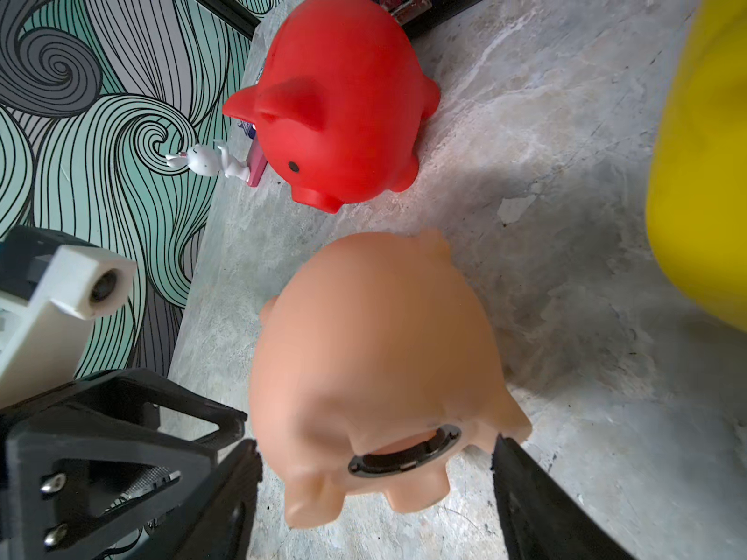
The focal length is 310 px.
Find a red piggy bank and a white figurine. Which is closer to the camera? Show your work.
Red piggy bank: pixel (342, 98), depth ≈ 16.6 cm
White figurine: pixel (206, 162), depth ≈ 38.3 cm
Comparison: 16.6 < 38.3
Closer: red piggy bank
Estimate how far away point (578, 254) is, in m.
0.144
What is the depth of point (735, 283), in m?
0.067
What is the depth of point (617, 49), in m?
0.148
